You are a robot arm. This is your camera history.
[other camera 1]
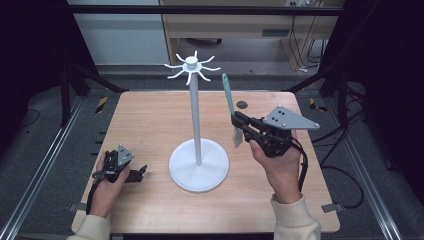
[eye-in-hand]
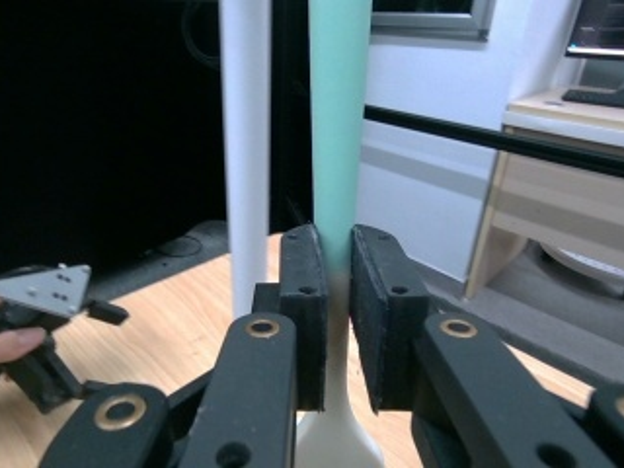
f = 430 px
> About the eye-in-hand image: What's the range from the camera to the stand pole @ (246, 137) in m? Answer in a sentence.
I'd say 0.18 meters.
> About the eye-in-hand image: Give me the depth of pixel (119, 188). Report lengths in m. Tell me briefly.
1.47 meters or so.
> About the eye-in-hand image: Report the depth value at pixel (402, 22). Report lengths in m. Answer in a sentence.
Pixel (402, 22) sits about 1.44 meters away.
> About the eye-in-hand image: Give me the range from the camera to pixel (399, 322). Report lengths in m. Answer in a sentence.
I'd estimate 0.08 meters.
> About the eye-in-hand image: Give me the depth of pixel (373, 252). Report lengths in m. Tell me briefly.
Somewhere near 0.09 meters.
